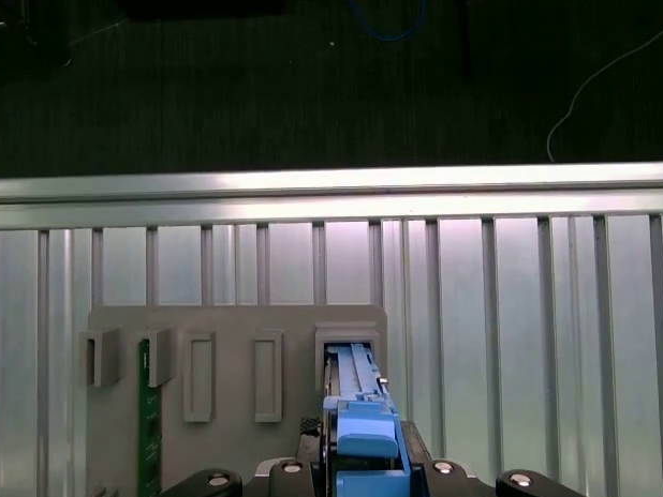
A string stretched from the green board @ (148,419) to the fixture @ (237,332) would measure 7.8 cm.
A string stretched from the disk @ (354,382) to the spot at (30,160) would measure 130.3 cm.
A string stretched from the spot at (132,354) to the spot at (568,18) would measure 136.0 cm.
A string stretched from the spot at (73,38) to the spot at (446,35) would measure 101.7 cm.
